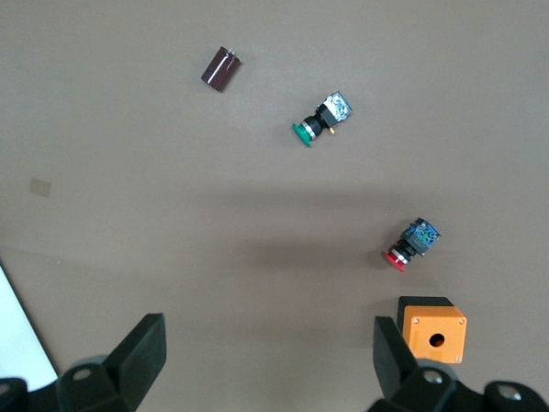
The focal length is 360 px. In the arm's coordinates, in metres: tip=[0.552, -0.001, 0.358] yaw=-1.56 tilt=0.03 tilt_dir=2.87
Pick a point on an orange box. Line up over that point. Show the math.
Orange box: at (431, 328)
Spot straight below the gripper: (288, 200)
Error right in the image ~ 0.198 m
Error up in the image ~ -0.173 m
Image right, in the arm's axes = (cos(yaw), sin(yaw)) = (cos(-1.56), sin(-1.56)) = (0.011, -1.000)
Image up, in the arm's axes = (-sin(yaw), cos(yaw)) = (1.000, 0.011)
Move = error right * image right + error up * image up = 0.198 * (0.011, -1.000) + (-0.173) * (1.000, 0.011) = (-0.171, -0.200) m
Target = tip + move = (0.552, -0.001) + (-0.171, -0.200) = (0.381, -0.201) m
Distance to move = sqrt((-0.171)**2 + (-0.200)**2) = 0.263 m
Lined up to begin with (within 0.02 m)? 0.263 >= 0.02, so no
